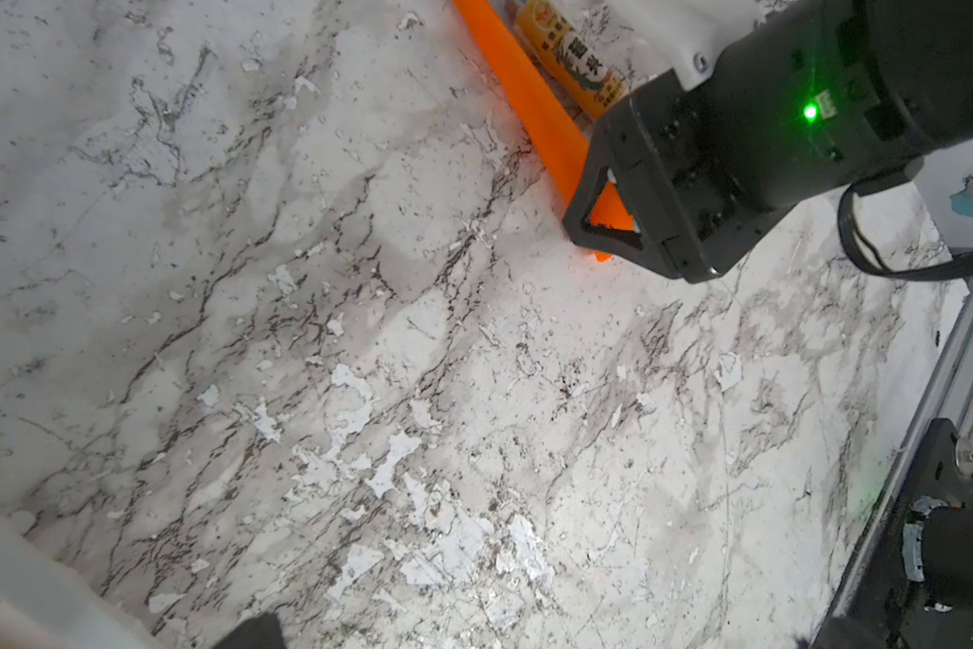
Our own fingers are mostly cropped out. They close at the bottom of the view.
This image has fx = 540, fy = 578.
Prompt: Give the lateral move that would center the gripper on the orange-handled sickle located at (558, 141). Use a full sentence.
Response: The TCP must translate sideways to align with the orange-handled sickle located at (558, 141), by 0.012 meters to the right.

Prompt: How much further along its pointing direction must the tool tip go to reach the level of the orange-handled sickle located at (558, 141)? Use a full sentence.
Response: The approach-axis offset between the TCP and the orange-handled sickle located at (558, 141) is 0.214 meters.

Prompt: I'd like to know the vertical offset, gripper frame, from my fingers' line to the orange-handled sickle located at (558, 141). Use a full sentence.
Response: The up/down move of the end effector in its own frame that lines it up with the orange-handled sickle located at (558, 141) is 0.048 meters up.

